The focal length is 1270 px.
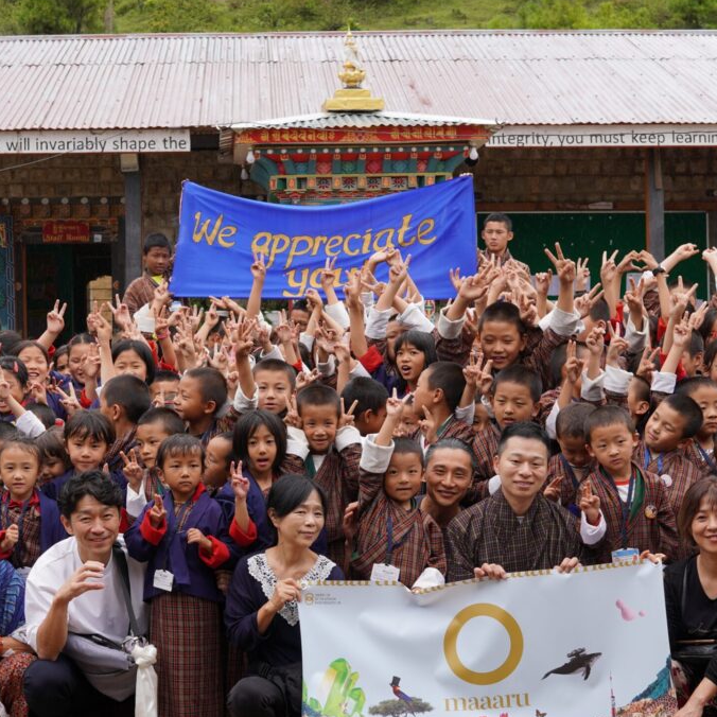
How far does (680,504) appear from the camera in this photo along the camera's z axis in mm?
4783

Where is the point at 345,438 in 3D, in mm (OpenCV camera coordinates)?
(-52, 311, 4913)

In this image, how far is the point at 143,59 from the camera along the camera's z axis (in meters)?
13.2

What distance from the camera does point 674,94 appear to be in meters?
11.7

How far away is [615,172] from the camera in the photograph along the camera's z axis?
12.8 meters

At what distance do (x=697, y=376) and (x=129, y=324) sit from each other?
274cm

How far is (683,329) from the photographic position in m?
5.46

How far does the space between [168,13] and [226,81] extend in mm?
19092

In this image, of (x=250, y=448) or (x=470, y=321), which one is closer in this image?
(x=250, y=448)

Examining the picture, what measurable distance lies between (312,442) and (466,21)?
90.8 feet

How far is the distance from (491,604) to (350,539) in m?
0.69

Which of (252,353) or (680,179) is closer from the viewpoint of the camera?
(252,353)

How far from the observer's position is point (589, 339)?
17.1ft

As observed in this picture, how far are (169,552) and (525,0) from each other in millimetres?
30061

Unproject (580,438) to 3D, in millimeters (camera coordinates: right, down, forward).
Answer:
(855, 308, 4886)

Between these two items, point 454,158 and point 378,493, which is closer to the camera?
point 378,493

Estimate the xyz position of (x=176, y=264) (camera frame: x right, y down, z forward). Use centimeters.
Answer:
(-112, -58, 776)

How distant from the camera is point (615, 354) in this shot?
17.5ft

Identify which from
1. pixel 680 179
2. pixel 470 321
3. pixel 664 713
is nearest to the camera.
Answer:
pixel 664 713

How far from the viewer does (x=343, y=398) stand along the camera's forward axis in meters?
5.33

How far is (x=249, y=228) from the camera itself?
7953mm

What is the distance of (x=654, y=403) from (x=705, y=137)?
6008 millimetres

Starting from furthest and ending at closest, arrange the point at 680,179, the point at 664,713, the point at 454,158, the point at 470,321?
1. the point at 680,179
2. the point at 454,158
3. the point at 470,321
4. the point at 664,713
